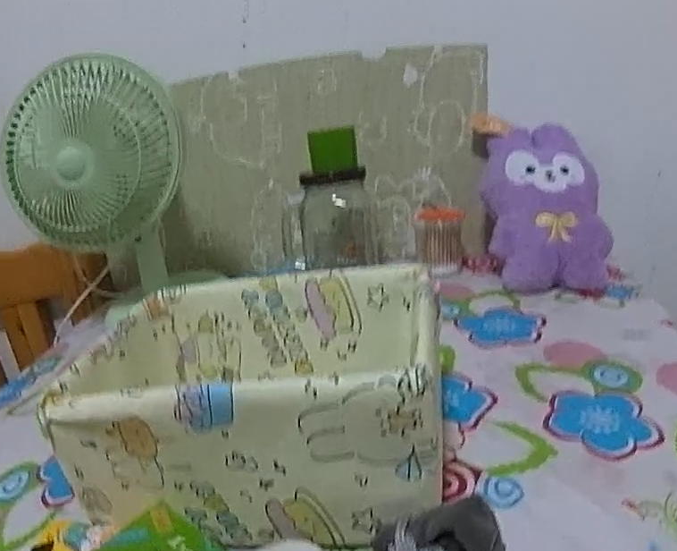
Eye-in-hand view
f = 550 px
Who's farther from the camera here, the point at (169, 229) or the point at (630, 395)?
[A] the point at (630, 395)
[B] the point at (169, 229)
[B] the point at (169, 229)
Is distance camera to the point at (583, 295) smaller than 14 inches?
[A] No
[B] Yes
[A] No
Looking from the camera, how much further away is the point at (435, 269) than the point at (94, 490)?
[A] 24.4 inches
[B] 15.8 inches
[B] 15.8 inches
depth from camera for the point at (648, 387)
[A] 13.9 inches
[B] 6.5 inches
[A] 13.9 inches
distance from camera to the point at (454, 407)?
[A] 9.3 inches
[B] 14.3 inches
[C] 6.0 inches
[B] 14.3 inches
